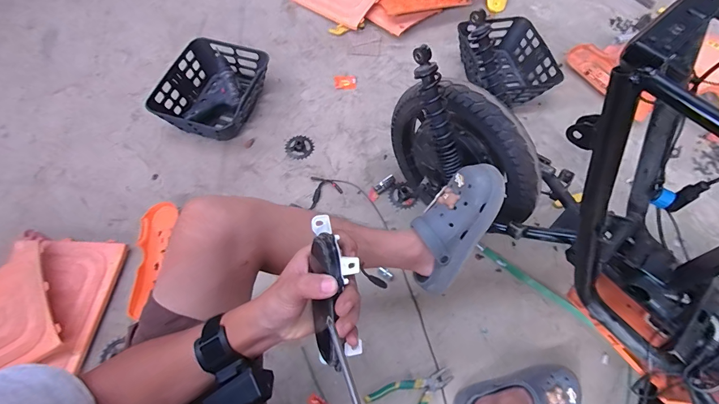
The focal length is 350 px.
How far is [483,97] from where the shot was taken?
659 millimetres

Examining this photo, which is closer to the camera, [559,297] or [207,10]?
[559,297]

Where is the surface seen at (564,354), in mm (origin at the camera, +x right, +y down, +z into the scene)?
(504, 376, 850)

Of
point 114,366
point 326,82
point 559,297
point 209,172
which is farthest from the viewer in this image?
point 326,82

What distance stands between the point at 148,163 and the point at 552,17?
5.313ft

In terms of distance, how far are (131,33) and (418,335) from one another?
4.533 ft

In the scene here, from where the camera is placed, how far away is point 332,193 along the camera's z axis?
1.011 meters

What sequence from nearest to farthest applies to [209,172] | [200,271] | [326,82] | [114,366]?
[114,366] → [200,271] → [209,172] → [326,82]

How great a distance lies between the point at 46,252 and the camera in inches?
32.58

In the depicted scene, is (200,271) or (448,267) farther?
(448,267)

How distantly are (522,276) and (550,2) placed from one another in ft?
4.356

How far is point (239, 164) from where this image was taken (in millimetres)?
1043

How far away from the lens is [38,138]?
1.004 meters

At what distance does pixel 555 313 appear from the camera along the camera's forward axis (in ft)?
2.953

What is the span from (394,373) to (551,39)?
1401 mm

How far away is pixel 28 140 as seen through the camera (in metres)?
1.001

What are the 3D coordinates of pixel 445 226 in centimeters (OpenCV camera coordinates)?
(15.5, 4.5, 62.4)

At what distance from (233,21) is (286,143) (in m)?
0.621

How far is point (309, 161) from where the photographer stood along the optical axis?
3.490 ft

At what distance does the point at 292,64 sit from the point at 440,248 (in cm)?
94.1

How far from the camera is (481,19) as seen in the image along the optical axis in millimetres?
696

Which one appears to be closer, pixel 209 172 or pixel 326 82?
pixel 209 172

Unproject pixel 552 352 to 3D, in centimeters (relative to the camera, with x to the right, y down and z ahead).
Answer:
(47.5, 37.1, 84.9)
